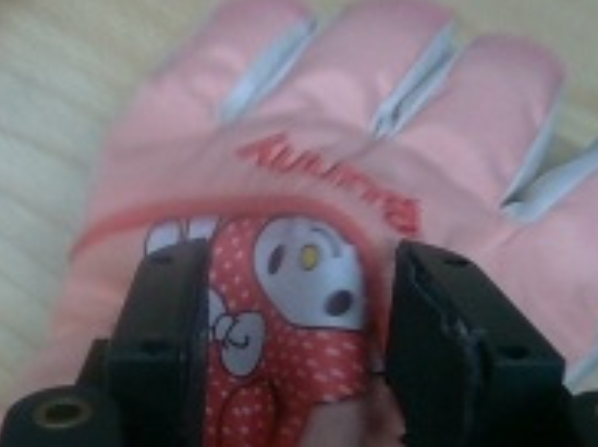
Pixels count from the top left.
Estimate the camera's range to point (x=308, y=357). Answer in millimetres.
104 mm.
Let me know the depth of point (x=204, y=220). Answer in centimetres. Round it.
12 cm.
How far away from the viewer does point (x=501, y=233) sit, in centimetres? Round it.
14 cm.
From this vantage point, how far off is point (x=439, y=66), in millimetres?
167 mm.
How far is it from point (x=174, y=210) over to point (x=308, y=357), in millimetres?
38 mm.
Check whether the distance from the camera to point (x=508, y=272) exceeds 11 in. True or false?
False.
